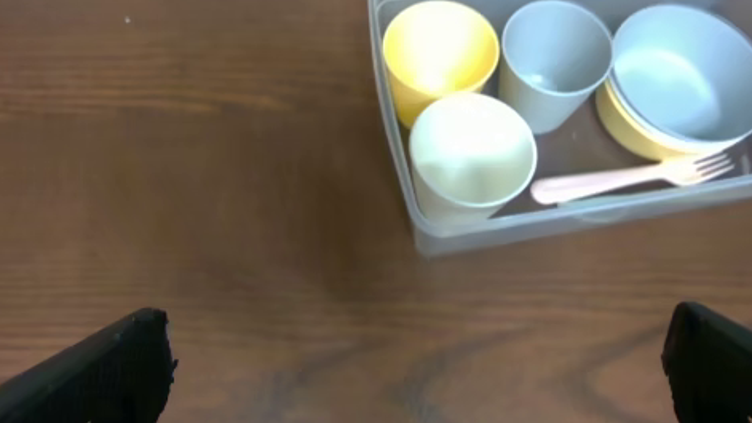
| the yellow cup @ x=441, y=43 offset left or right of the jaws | 24 millimeters to the right. |
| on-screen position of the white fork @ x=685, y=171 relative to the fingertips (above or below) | Above. |
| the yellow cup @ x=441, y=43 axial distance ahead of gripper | 306 millimeters. |
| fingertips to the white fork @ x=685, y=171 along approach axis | 278 millimeters. |
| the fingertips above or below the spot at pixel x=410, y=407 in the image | Above. |
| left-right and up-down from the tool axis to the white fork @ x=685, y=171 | 213 millimeters to the right, 117 millimeters down. |
